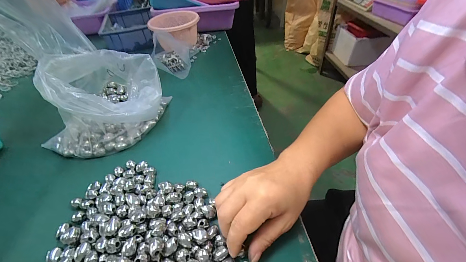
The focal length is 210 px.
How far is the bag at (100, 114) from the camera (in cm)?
38.8
